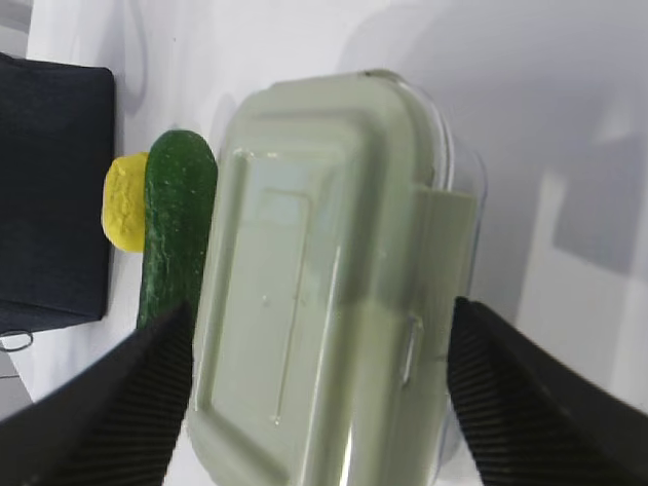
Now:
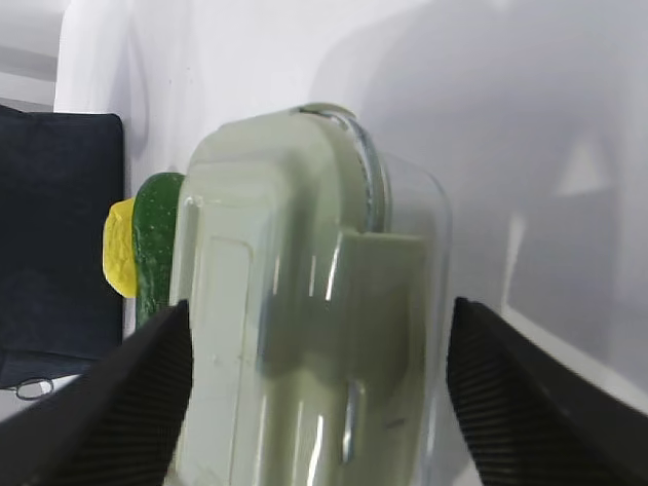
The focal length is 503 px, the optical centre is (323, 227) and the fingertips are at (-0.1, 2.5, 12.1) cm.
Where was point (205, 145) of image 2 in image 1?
[253, 102]
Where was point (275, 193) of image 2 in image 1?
[346, 149]
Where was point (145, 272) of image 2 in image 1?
[156, 226]
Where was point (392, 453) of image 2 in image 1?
[435, 384]
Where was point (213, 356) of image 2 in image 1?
[263, 296]
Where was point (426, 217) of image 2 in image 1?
[468, 181]
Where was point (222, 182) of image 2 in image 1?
[279, 137]
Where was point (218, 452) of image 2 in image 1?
[264, 385]
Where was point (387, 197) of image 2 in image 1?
[451, 158]
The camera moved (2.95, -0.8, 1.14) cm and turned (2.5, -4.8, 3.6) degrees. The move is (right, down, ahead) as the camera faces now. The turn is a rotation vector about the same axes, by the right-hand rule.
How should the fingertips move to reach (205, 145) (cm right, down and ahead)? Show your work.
Same point in image 1: (253, 102)
Lens distortion: small
With the camera's turn undone = (253, 102) rotated by (-2.5, 4.8, -3.6) degrees = (289, 129)
Parallax in x = 289 - 205 = 84 px
Pixels from centre = 289 - 323 = -34 px
Depth = (focal length * move right - pixels from centre * move ahead) / parallax = (503 * 2.95 - (-34) * 1.14) / 84 = (1483.85 - (-38.76)) / 84 = 1522.61 / 84 = 18.1 cm
Right of the camera = (x - centre x) * depth / focal length = (205 - 323) * 18.1 / 503 = -4.2 cm
Down from the camera = (y - centre y) * depth / focal length = (145 - 227) * 18.1 / 503 = -3.0 cm
Offset = (right, down, depth) - fingertips = (-4.2, -3.0, 18.1) - (-0.1, 2.5, 12.1) = (-4.1, -5.5, 6.0) cm
Between the fingers? no
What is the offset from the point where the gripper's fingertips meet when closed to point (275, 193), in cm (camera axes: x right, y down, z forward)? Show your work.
Same point in image 1: (346, 149)
Lens distortion: small
With the camera's turn undone = (346, 149) rotated by (-2.5, 4.8, -3.6) degrees = (384, 168)
Parallax in x = 384 - 275 = 109 px
Pixels from centre = 384 - 323 = 61 px
Depth = (focal length * move right - pixels from centre * move ahead) / parallax = (503 * 2.95 - 61 * 1.14) / 109 = (1483.85 - 69.54) / 109 = 1414.31 / 109 = 13.0 cm
Right of the camera = (x - centre x) * depth / focal length = (275 - 323) * 13.0 / 503 = -1.2 cm
Down from the camera = (y - centre y) * depth / focal length = (193 - 227) * 13.0 / 503 = -0.9 cm
Offset = (right, down, depth) - fingertips = (-1.2, -0.9, 13.0) - (-0.1, 2.5, 12.1) = (-1.1, -3.4, 0.9) cm
Between the fingers? no
